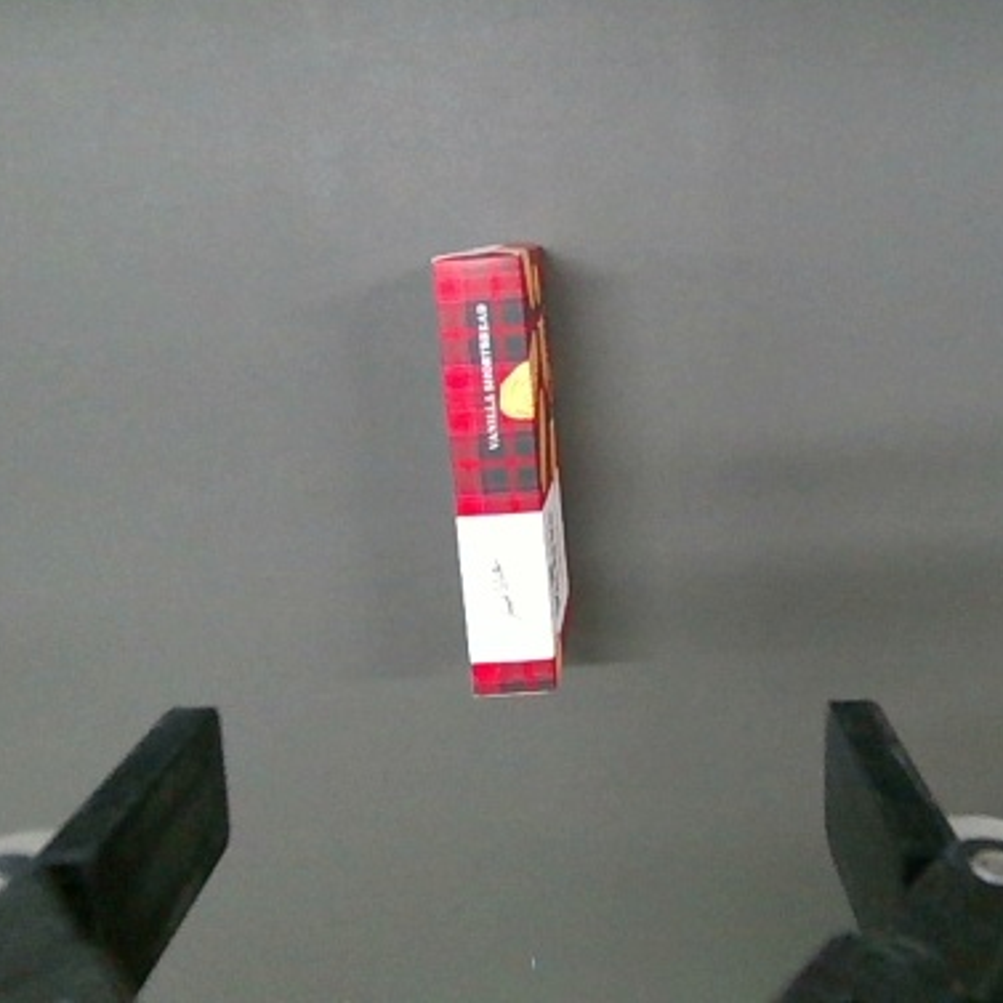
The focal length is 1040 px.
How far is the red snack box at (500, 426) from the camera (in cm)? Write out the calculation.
Actual span ≈ 22.0 cm
Edges: (486, 249), (522, 689)
Span in the image = √((522 − 486)² + (689 − 249)²) = 441 px
Depth = focal length × actual span ÷ span in the image = 1040 × 22.0 ÷ 441 = 51.9 cm
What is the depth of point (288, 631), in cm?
57.8
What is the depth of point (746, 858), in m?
0.60
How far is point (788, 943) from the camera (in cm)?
64.5
